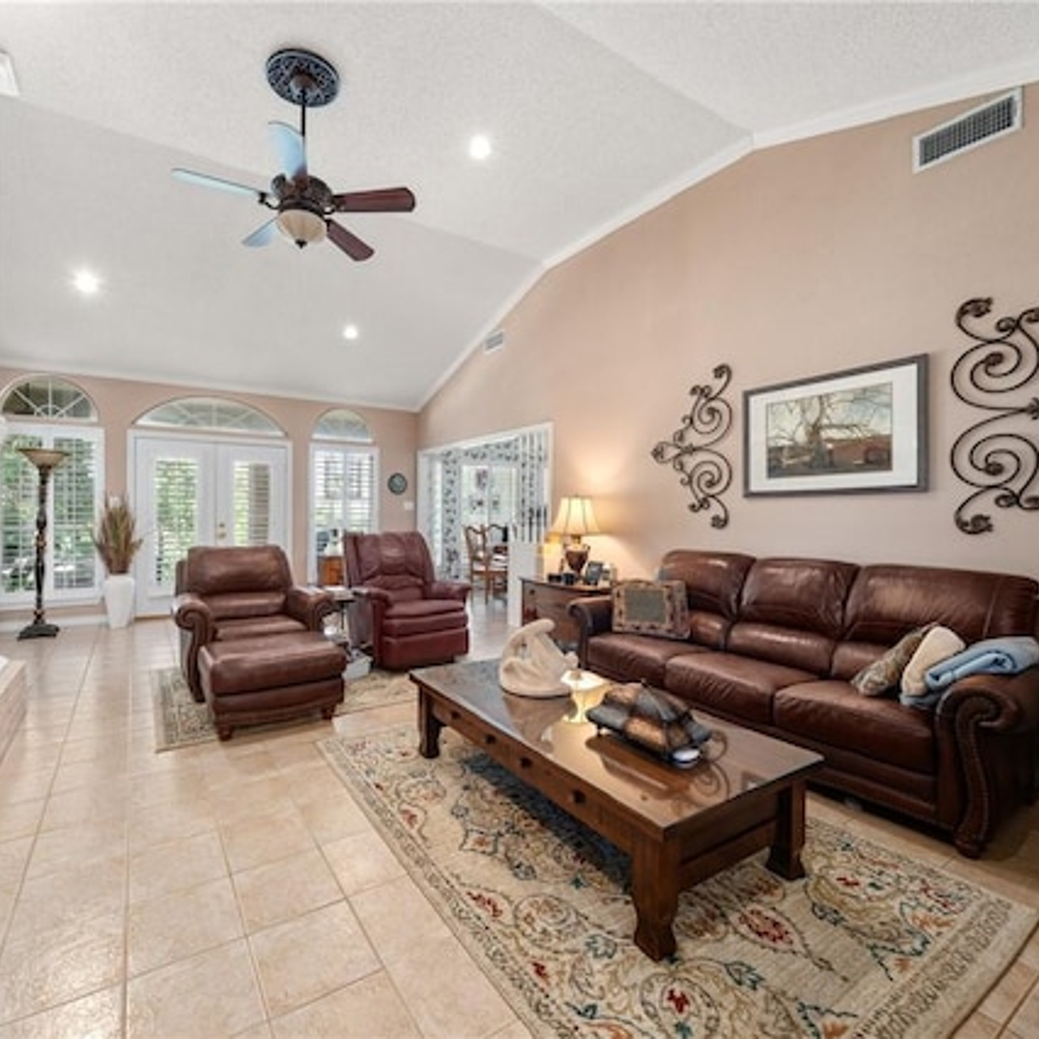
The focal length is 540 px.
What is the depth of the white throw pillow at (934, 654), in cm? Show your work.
Opposite edges: (958, 634), (901, 698)
Physical span ≈ 35.0 cm
Apparent span = √((958 − 901)² + (698 − 634)²) = 86 px
Distance = focal length × physical span ÷ apparent span = 540 × 35.0 ÷ 86 = 219.8 cm
